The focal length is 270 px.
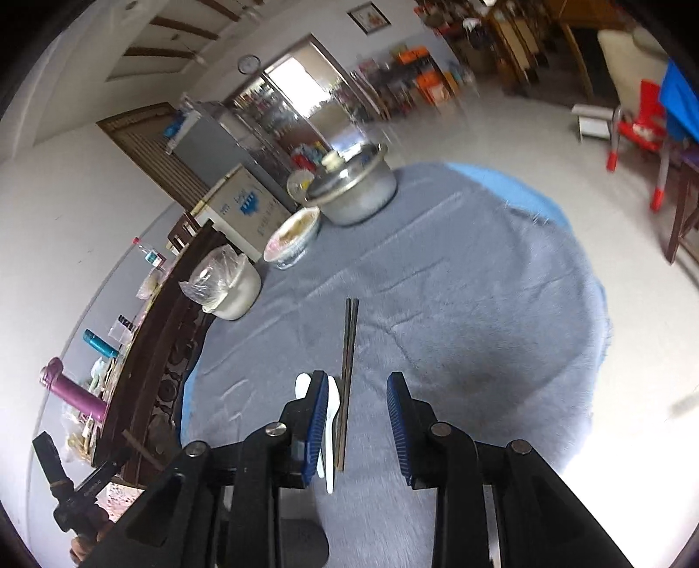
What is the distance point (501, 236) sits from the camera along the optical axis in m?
0.31

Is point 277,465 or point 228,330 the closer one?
point 277,465

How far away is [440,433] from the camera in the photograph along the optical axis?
7.5 centimetres

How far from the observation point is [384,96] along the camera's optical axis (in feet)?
10.56

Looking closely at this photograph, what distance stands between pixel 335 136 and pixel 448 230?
483.6cm

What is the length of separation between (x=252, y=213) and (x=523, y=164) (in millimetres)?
2049

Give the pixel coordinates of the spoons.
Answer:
(334,406)

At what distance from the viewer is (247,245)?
71.53 inches

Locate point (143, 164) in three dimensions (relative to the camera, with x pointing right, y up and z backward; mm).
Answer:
(-2119, 1447, -1787)

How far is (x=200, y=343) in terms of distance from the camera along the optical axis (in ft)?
2.40

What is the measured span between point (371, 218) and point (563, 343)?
1.399 feet

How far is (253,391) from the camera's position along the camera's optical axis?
1.422 feet

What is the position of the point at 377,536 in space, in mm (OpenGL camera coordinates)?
(22, -219, -189)

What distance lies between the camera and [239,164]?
2.24 metres

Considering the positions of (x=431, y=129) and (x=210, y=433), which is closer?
(x=210, y=433)

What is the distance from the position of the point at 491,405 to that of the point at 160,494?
245 millimetres

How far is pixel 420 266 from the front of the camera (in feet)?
1.20

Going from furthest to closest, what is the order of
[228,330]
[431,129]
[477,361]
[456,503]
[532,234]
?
1. [431,129]
2. [228,330]
3. [532,234]
4. [477,361]
5. [456,503]
